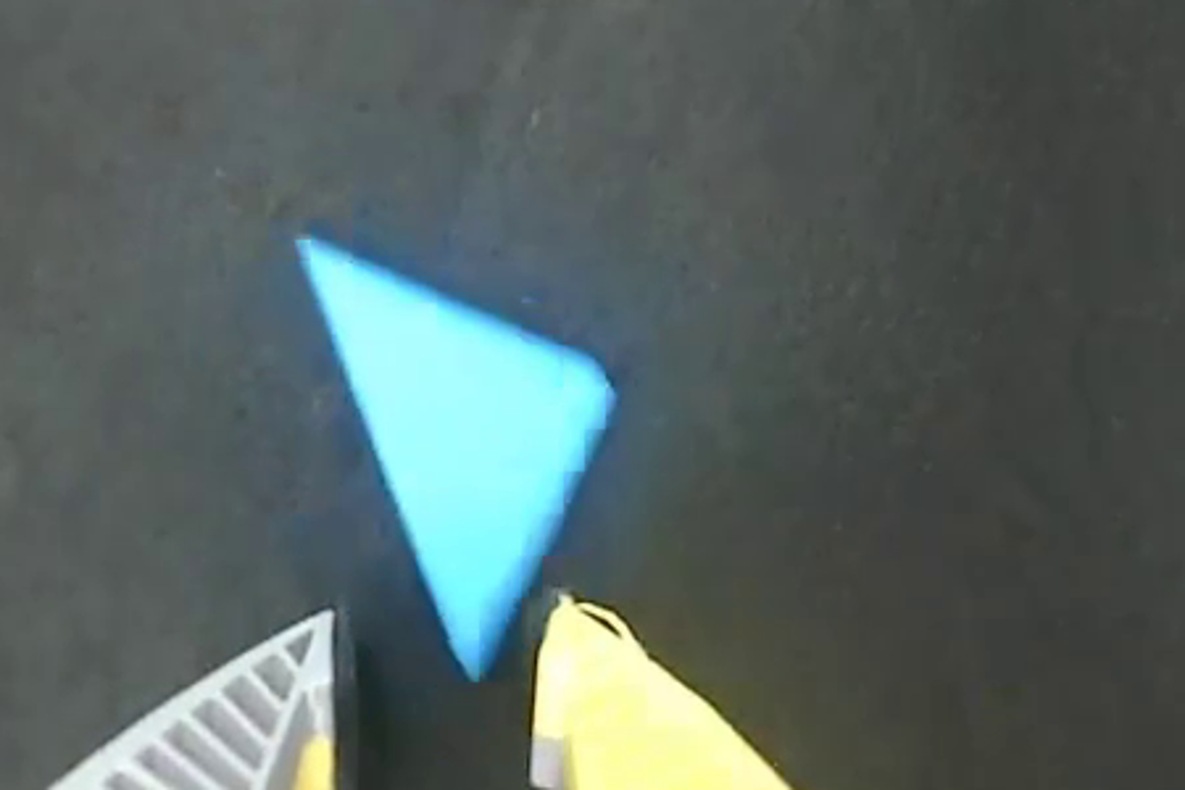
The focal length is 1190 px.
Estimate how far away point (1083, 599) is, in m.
0.13
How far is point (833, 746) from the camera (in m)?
0.13
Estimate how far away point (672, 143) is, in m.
0.12
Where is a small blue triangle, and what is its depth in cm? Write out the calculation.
Location: (485, 412)
Endpoints: (379, 462), (605, 376)
Size in pixels = √((605 − 379)² + (462 − 376)²) = 242 px
Physical size ≈ 2.6 cm
Depth = focal length × physical size ÷ size in pixels = 1190 × 2.6 ÷ 242 = 12.8 cm
